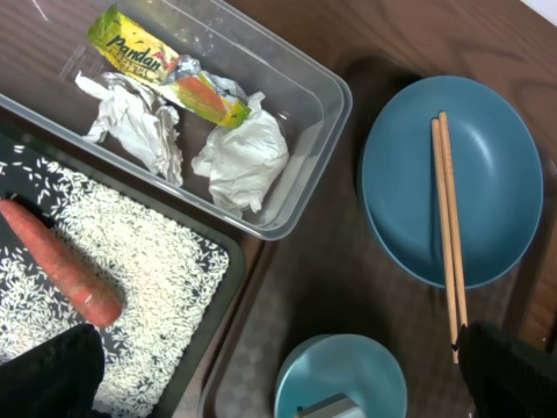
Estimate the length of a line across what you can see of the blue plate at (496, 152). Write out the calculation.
Actual span ≈ 19.9 cm
Edge pixels: (382, 111), (523, 253)
Span in pixels = √((523 - 382)² + (253 - 111)²) = 200 px
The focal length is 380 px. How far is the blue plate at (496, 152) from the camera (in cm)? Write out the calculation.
Distance = focal length × actual span / span in pixels = 380 × 19.9 / 200 = 37.8 cm
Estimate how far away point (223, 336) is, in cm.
34.1
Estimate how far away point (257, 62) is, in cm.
30.0
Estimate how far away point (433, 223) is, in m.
0.396
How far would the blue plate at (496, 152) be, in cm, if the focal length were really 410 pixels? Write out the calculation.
Distance = focal length × actual span / span in pixels = 410 × 19.9 / 200 = 40.8 cm
